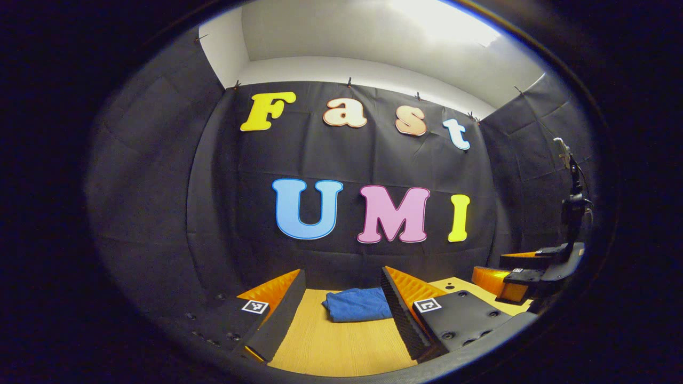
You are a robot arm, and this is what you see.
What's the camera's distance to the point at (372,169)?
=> Roughly 73.6 centimetres.
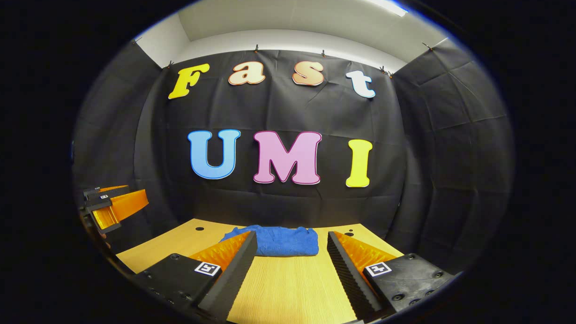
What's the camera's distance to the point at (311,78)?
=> Roughly 75.8 centimetres.
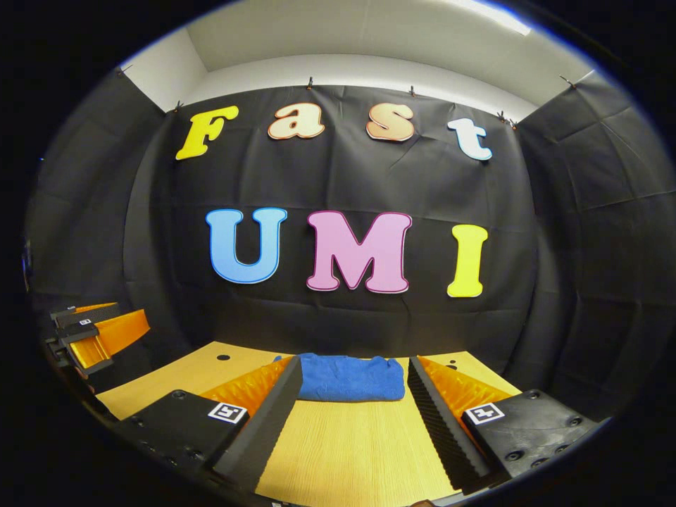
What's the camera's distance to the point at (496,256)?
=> Roughly 72.1 centimetres.
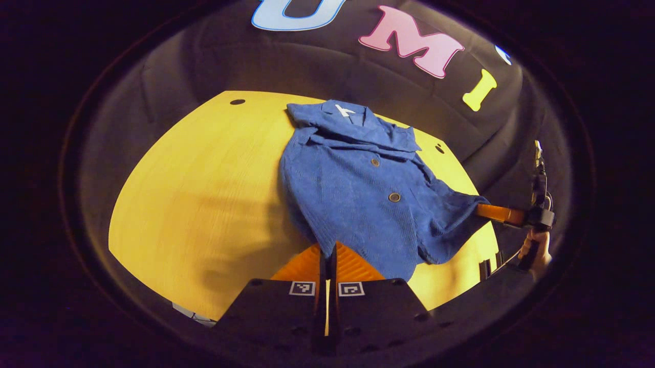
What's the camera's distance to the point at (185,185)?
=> Roughly 21.6 centimetres.
